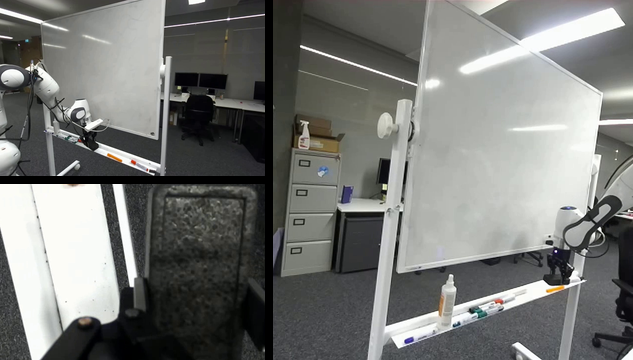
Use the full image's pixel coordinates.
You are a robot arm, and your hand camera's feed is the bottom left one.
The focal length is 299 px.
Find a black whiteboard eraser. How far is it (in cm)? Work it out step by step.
Location: (201, 255)
Edges: (144, 266), (248, 275)
Size in the image = √((248 - 144)² + (275 - 266)²) = 104 px
Actual size ≈ 5.3 cm
Distance from the camera = focal length × actual size / size in the image = 299 × 5.3 / 104 = 15.2 cm
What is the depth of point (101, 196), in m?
0.272
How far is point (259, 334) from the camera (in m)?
0.138
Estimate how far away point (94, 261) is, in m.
0.288
